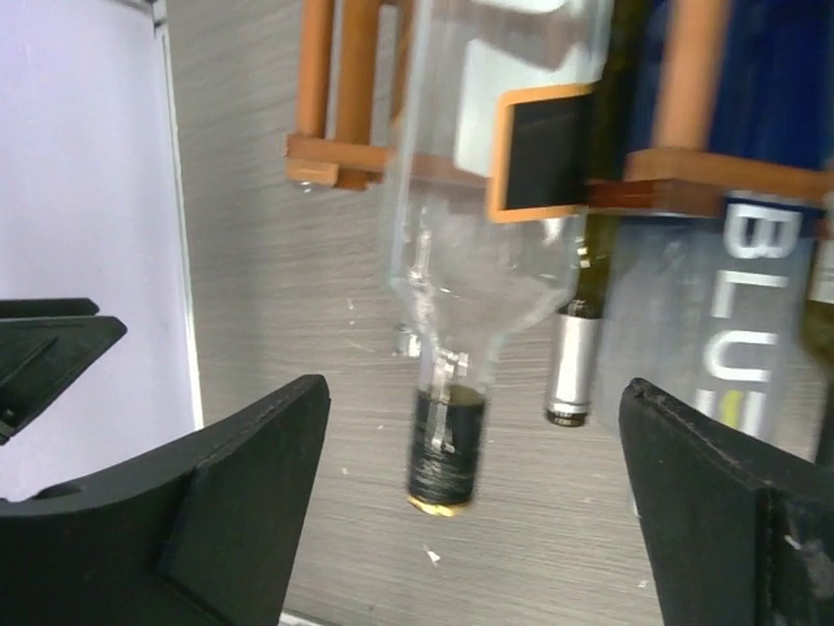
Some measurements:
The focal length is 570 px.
Prompt: Would moving the gripper left in the camera's view bring it closer to the blue-labelled bottle located at (757, 327)?
Response: no

Prompt: Pushing it toward the image centre, which direction does the blue-labelled bottle located at (757, 327) go: left or right?
Response: left

